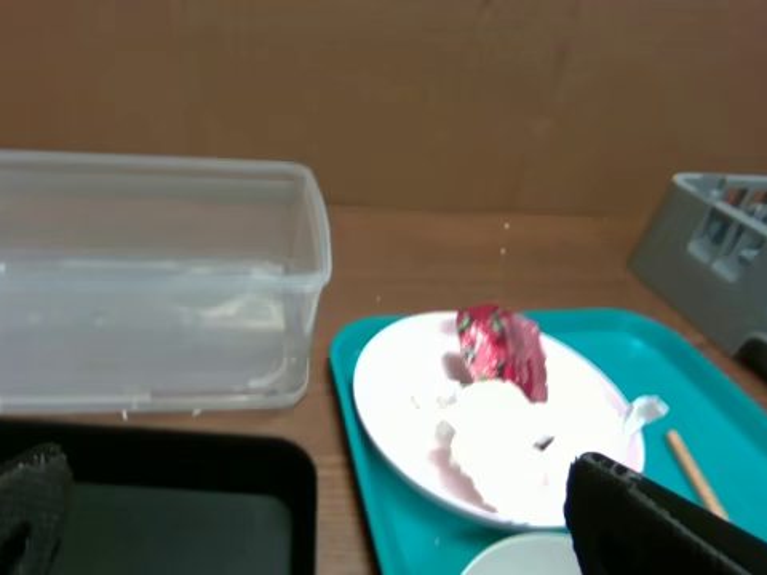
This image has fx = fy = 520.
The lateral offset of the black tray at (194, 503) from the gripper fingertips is 7.0 centimetres left.
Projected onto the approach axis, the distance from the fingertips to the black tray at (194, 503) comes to 13.4 centimetres.
